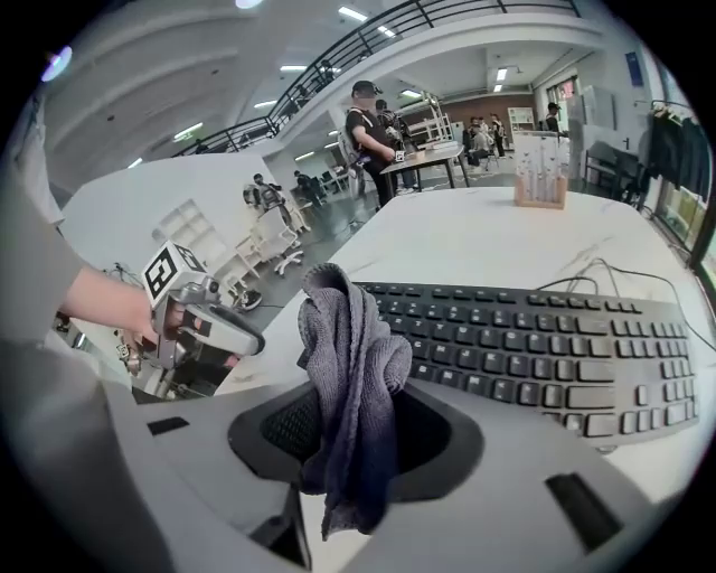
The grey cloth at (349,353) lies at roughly 84mm from the camera.
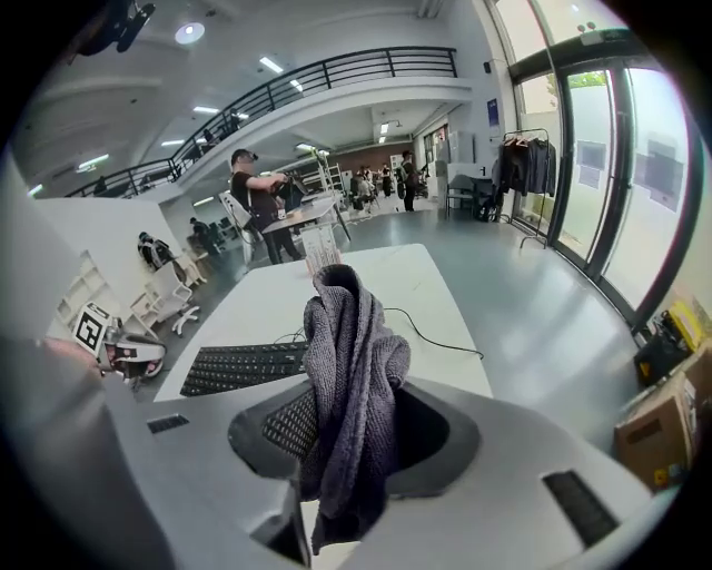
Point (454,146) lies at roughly 2742mm from the camera.
